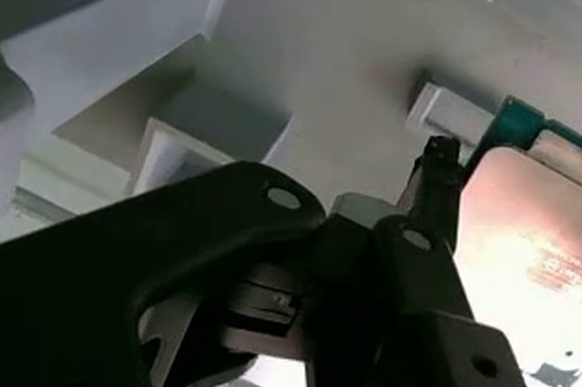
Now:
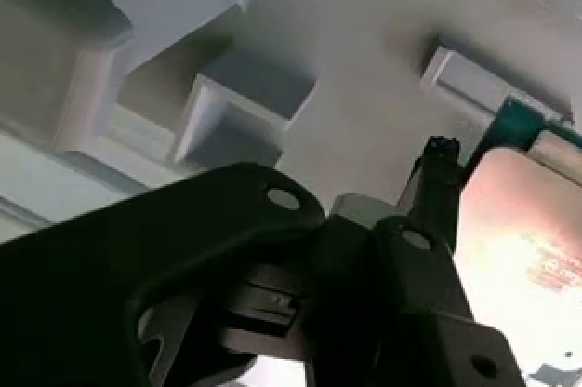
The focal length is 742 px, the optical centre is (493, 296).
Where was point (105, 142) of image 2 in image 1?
[59, 182]
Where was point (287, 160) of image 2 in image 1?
hidden
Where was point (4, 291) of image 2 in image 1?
on the gripper
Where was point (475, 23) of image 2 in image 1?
[467, 55]
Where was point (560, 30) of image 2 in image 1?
[564, 63]
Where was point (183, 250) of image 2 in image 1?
on the gripper
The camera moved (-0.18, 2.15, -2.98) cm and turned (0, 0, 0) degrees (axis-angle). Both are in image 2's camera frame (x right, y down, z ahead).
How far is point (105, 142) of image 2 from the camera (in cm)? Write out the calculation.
Match in image 1: (59, 182)
Lens distortion: small
Without the rotation = (59, 182) rotated by (0, 0, 0) degrees = (59, 182)
Shift in x = 59 - 105 = -46 px
Pixels from centre = 59 - 493 = -434 px
Depth = (focal length * move right - pixels from centre * move ahead) / shift = (742 * (-0.18) - (-434) * (-2.98)) / (-46) = (-133.56 - 1293.32) / (-46) = -1426.88 / (-46) = 31.0 cm
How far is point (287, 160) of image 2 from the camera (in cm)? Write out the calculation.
Match in image 1: hidden, so can't triangulate
Depth by eye: about 30.0 cm
